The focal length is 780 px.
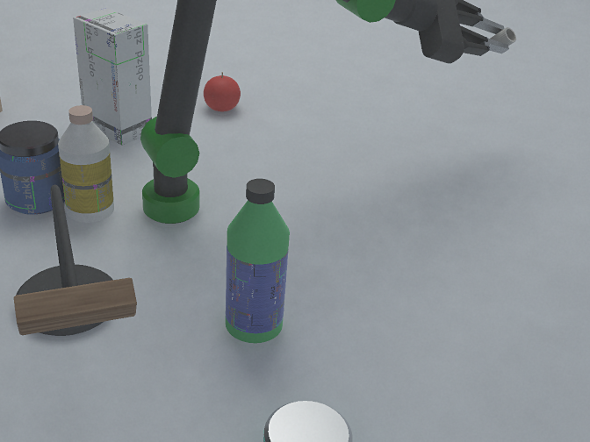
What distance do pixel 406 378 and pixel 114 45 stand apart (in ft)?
2.133

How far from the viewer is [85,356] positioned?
856 mm

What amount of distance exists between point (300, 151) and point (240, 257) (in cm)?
46.8

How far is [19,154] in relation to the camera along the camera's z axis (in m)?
1.016

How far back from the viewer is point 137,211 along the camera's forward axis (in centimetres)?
109.5

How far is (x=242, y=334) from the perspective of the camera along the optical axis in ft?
2.915

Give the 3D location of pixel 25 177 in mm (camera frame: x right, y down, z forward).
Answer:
(-361, -58, 1032)

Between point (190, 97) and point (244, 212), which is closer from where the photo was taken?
point (244, 212)

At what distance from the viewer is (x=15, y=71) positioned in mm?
1452

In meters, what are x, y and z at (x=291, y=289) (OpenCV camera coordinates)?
(-0.004, 0.086, 0.976)

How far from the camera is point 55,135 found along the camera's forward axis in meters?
1.044

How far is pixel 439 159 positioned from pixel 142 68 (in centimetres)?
49.4

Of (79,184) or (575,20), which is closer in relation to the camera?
(79,184)

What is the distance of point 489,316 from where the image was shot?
3.153 ft

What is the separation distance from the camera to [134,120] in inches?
49.03

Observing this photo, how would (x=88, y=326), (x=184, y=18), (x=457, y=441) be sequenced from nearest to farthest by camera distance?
(x=457, y=441), (x=88, y=326), (x=184, y=18)

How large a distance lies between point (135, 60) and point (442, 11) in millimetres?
463
